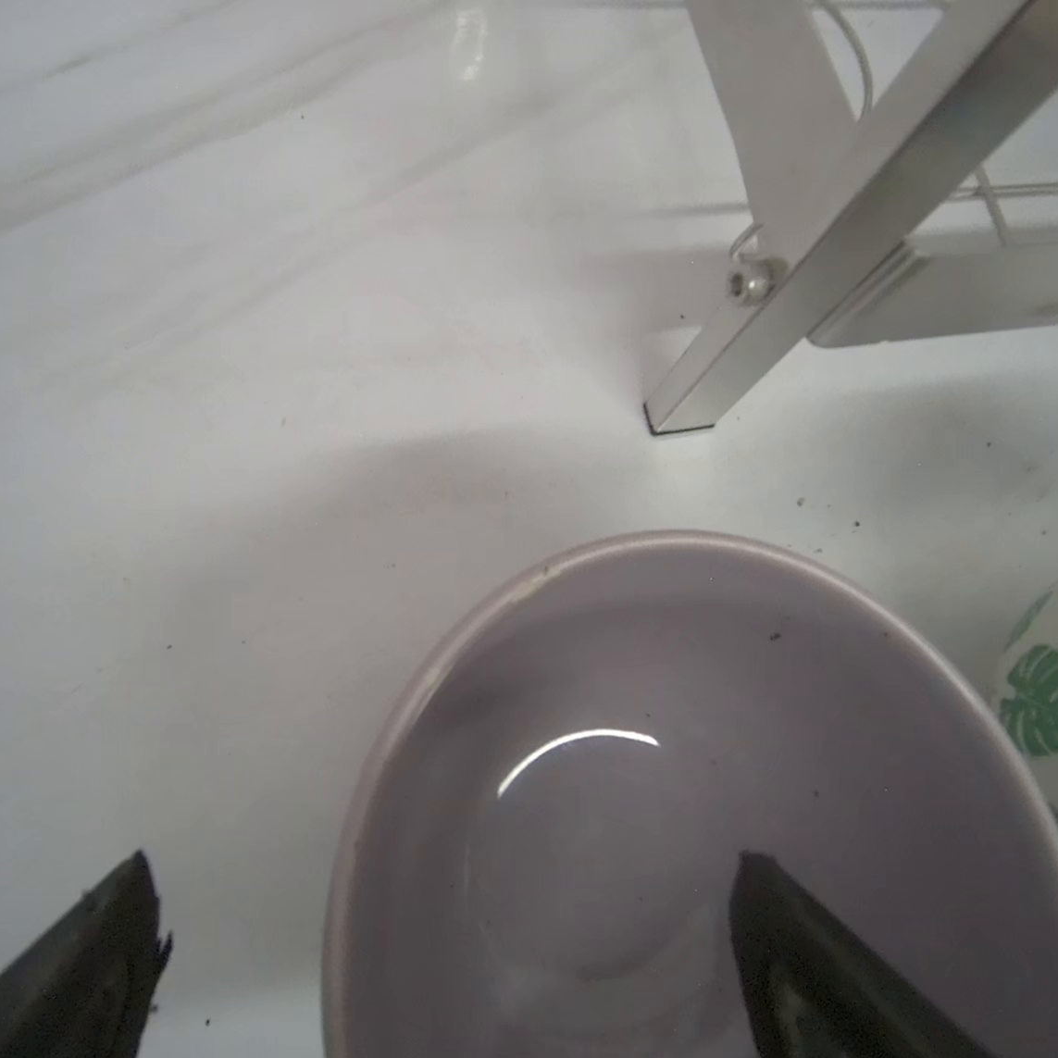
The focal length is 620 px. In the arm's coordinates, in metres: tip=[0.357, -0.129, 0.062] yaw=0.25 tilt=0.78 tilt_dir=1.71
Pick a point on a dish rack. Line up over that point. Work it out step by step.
Dish rack: at (940, 168)
Spot straight below the gripper: (418, 848)
Error right in the picture ≈ 0.079 m
Error up in the picture ≈ 0.105 m
Picture right, in the arm's axes = (cos(yaw), sin(yaw)) = (cos(0.25), sin(0.25)) = (0.969, 0.247)
Picture up, in the arm's axes = (-sin(yaw), cos(yaw)) = (-0.247, 0.969)
Move = error right × picture right + error up × picture up = 0.079 × (0.969, 0.247) + 0.105 × (-0.247, 0.969) = (0.051, 0.121) m
Target = tip + move = (0.357, -0.129) + (0.051, 0.121) = (0.408, -0.008) m
Length of the move = √(0.051² + 0.121²) = 0.131 m
Lined up before the move (within 0.02 m)? 0.131 ≥ 0.02, so no
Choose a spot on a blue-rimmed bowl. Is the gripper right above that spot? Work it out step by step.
Blue-rimmed bowl: at (1051, 661)
Spot straight below the gripper: (418, 848)
Error right in the picture ≈ 0.128 m
Error up in the picture ≈ 0.035 m
Picture right, in the arm's axes = (cos(yaw), sin(yaw)) = (cos(0.25), sin(0.25)) = (0.969, 0.247)
Picture up, in the arm's axes = (-sin(yaw), cos(yaw)) = (-0.247, 0.969)
Move = error right × picture right + error up × picture up = 0.128 × (0.969, 0.247) + 0.035 × (-0.247, 0.969) = (0.115, 0.066) m
Target = tip + move = (0.357, -0.129) + (0.115, 0.066) = (0.472, -0.063) m
Length of the move = √(0.115² + 0.066²) = 0.133 m
Lined up (within 0.02 m)? 0.133 ≥ 0.02, so no
